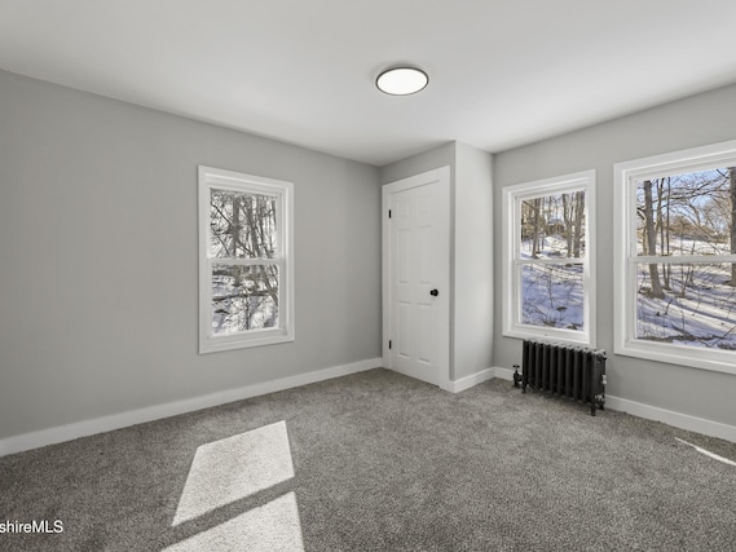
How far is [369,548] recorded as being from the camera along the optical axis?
5.20 feet

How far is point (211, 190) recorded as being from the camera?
3.38 metres

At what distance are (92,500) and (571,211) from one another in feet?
13.6

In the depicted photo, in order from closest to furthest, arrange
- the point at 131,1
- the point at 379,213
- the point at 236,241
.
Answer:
the point at 131,1 → the point at 236,241 → the point at 379,213

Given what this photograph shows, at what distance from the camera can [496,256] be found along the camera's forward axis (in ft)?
13.1

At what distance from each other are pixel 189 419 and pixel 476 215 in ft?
10.7

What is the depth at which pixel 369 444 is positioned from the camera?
253cm

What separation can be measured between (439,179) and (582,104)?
1.38 meters

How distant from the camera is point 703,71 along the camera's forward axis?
7.65 ft

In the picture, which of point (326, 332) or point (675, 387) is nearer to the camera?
point (675, 387)

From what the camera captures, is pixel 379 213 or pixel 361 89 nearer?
pixel 361 89

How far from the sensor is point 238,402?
334 cm

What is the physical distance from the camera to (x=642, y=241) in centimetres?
300

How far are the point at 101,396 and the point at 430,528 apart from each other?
2517 mm

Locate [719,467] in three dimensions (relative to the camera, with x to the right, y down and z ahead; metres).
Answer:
(2.15, 1.17, 2.16)

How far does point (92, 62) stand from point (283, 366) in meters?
2.79

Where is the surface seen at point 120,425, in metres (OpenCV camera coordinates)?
(-1.87, 1.14, 2.82)

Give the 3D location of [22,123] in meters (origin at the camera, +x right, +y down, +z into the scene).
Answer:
(-2.29, -1.01, 2.50)

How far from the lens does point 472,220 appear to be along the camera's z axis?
376 centimetres

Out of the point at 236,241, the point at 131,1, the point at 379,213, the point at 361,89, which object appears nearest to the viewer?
the point at 131,1

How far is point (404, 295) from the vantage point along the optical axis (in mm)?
4211

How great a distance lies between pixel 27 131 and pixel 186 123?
3.37ft
